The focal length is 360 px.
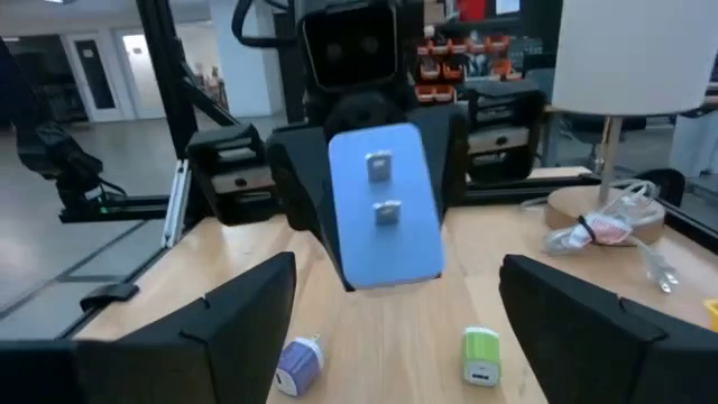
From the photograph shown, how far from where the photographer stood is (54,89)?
4.39m

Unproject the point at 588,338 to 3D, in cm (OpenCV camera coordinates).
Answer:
(4.4, 2.6, 6.9)

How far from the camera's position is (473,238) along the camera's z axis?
0.52m

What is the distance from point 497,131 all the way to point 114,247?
3043mm

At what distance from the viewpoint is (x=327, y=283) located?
44.3 centimetres

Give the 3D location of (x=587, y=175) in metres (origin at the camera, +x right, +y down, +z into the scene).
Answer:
(0.414, -0.052, 0.658)

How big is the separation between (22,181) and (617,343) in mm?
5163

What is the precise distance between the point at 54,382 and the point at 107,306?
49.0 centimetres

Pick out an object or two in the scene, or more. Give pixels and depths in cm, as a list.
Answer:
- charger [481,357]: 28.5 cm

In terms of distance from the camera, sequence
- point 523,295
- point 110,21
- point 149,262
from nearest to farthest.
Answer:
point 523,295, point 149,262, point 110,21

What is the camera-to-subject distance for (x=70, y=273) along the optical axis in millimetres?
2285

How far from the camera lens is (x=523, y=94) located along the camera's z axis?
0.586ft

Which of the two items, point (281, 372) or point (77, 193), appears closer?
point (281, 372)

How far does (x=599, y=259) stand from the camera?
444mm

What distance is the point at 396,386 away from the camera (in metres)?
0.30

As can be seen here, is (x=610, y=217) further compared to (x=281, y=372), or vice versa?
(x=610, y=217)

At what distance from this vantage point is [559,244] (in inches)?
17.87

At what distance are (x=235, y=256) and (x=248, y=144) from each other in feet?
1.22
